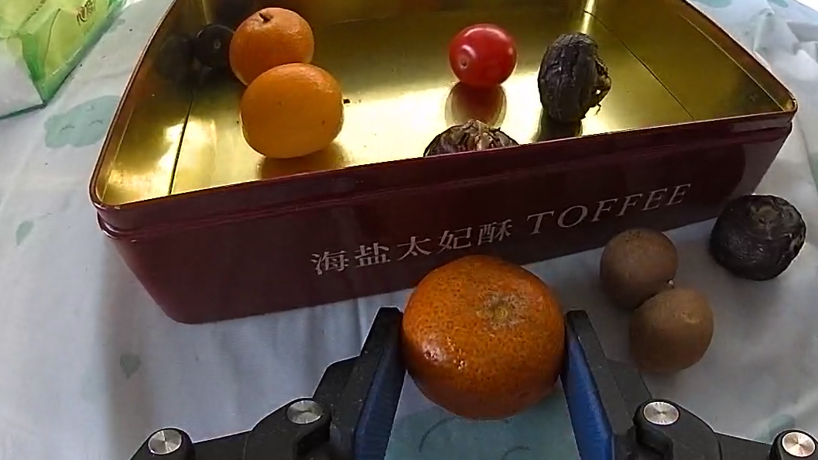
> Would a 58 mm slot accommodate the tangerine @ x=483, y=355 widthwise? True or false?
true
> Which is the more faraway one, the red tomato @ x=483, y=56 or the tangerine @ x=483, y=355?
red tomato
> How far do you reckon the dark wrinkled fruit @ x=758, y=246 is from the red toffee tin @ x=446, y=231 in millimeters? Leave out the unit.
105
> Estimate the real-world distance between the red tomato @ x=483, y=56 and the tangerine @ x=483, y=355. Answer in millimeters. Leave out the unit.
138
